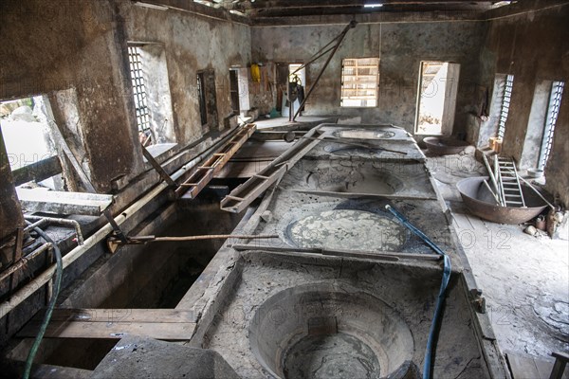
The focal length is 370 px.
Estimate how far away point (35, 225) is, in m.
4.266
